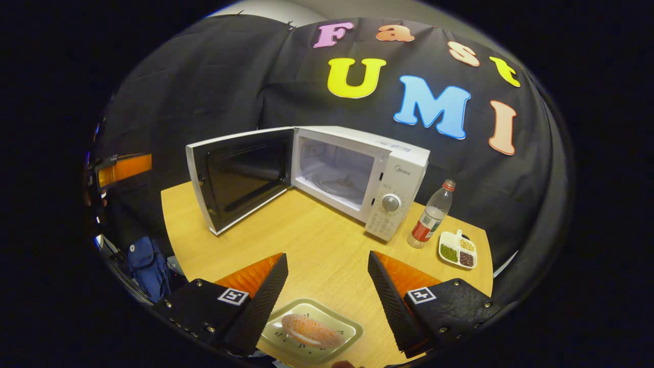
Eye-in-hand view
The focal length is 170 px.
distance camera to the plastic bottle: 12.7 inches.
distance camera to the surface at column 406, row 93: 22.6 inches.
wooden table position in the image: column 317, row 245
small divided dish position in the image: column 458, row 249
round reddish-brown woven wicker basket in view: False.
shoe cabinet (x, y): Not found.
